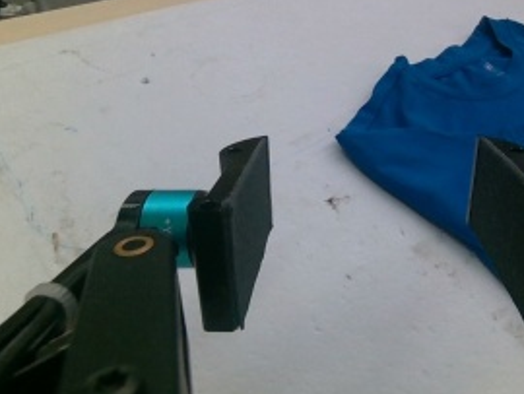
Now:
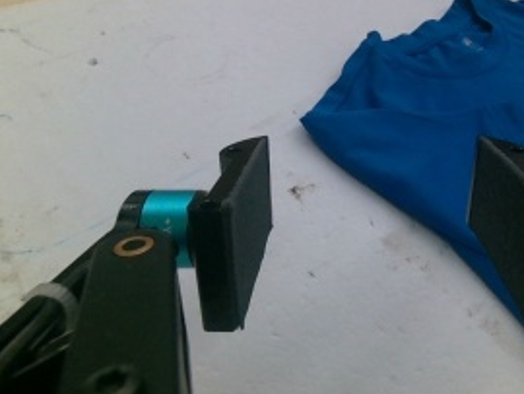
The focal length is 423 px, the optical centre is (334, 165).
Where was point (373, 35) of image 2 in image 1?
[401, 60]
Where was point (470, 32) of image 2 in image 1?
[491, 57]
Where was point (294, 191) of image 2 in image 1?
[330, 201]
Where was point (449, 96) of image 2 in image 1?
[472, 117]
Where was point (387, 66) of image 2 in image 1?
[414, 88]
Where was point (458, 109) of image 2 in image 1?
[482, 129]
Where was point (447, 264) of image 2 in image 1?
[473, 272]
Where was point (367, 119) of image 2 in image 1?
[397, 137]
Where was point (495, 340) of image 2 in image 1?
[519, 342]
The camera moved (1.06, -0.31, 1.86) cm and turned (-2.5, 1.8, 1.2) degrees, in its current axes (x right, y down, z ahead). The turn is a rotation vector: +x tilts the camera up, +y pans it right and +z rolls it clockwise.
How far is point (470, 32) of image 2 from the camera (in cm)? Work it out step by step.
In image 1: (491, 57)
Lens distortion: small
With the camera's turn undone = (491, 57) rotated by (2.5, -1.8, -1.2) degrees = (475, 35)
Parallax in x = 475 - 470 = 5 px, too small to triangulate
Estimated depth: about 32.8 cm
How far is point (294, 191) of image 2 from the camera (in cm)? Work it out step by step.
In image 1: (330, 201)
Lens distortion: small
With the camera's turn undone = (330, 201) rotated by (2.5, -1.8, -1.2) degrees = (317, 183)
Parallax in x = 317 - 294 = 23 px
Pixels from centre = 317 - 334 = -17 px
Depth = (focal length * move right - pixels from centre * move ahead) / parallax = (423 * 1.06 - (-17) * 1.86) / 23 = (448.38 - (-31.62)) / 23 = 480 / 23 = 20.9 cm
